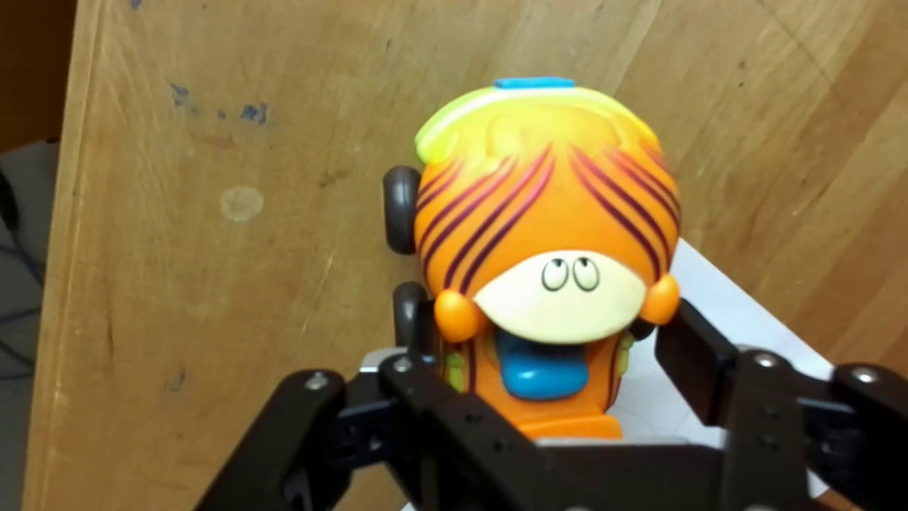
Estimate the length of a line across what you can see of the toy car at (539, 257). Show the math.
True span ≈ 6.9 cm
Edges: (418, 257), (671, 257)
Span in pixels = 671 - 418 = 253 px
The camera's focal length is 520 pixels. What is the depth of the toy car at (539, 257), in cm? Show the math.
Depth = focal length * true span / span in pixels = 520 * 6.9 / 253 = 14.2 cm
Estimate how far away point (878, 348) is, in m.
0.281
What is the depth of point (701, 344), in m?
0.135
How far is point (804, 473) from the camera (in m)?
0.080
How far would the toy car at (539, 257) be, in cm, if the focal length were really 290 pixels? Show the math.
Depth = focal length * true span / span in pixels = 290 * 6.9 / 253 = 7.9 cm
